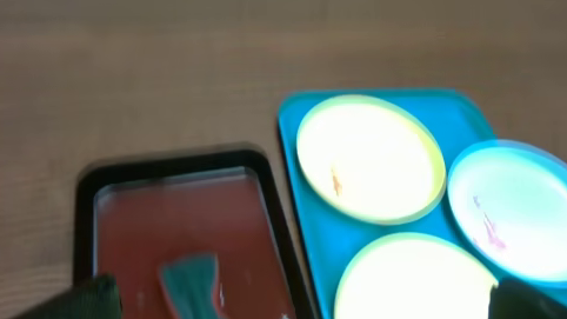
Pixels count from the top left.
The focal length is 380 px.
How far do you reckon the spot at pixel (71,197) is from the spot at pixel (199,194)? I need it in mm. Answer in a sentence.
I get 128 mm.

camera to the spot at pixel (472,179) distance pls
I need it in mm. Answer in a sentence.
Its depth is about 468 mm.

Which is more close to camera, the spot at pixel (199,194) or the spot at pixel (181,7)? Tell me briefly.
The spot at pixel (199,194).

